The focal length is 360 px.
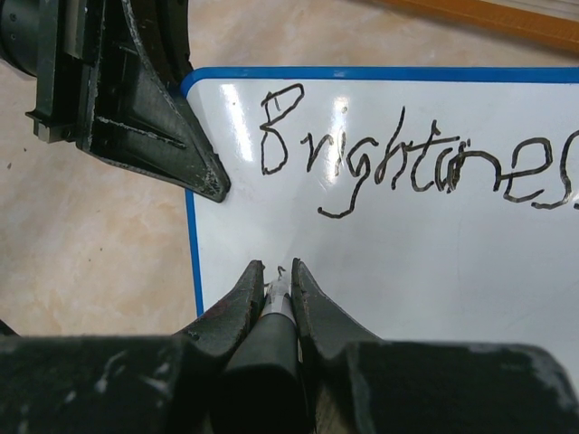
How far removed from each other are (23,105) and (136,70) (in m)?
0.413

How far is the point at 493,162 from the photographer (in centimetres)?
15.1

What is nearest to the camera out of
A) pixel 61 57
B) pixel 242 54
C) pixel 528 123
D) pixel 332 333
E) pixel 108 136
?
pixel 332 333

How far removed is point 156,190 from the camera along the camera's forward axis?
1.188ft

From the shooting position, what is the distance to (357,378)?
0.037 meters

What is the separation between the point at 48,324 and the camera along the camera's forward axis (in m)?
0.344

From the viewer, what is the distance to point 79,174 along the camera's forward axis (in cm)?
40.2

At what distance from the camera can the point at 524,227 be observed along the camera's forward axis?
15.4 cm

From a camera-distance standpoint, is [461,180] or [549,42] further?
[549,42]

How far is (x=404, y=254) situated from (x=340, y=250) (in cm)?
3.3

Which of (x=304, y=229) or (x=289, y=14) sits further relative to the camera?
(x=289, y=14)

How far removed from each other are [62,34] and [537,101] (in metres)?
0.211

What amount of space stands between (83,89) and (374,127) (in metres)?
0.149

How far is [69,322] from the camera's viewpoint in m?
0.338

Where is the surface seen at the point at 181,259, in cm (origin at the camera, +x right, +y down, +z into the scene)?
(-10.0, 3.7, 32.7)

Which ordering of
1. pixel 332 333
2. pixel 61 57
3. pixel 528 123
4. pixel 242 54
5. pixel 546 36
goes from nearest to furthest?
pixel 332 333 → pixel 528 123 → pixel 61 57 → pixel 546 36 → pixel 242 54

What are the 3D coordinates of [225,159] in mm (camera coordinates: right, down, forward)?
(-36, -34, 200)

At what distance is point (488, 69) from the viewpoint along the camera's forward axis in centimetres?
14.1

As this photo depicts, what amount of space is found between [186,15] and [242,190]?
0.105m

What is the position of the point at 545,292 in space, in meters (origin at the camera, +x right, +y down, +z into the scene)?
(0.117, 0.033, 0.160)

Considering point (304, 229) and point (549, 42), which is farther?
point (549, 42)

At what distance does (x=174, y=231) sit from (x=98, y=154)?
15.1cm

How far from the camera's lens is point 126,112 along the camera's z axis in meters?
0.197
